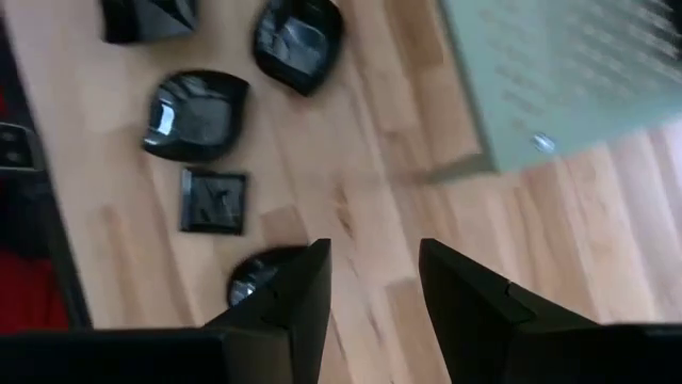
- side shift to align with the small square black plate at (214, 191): 5.4 in left
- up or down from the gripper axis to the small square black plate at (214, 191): down
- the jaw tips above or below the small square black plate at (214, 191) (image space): below
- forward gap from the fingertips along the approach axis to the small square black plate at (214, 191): 8.3 in
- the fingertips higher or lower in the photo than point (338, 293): higher
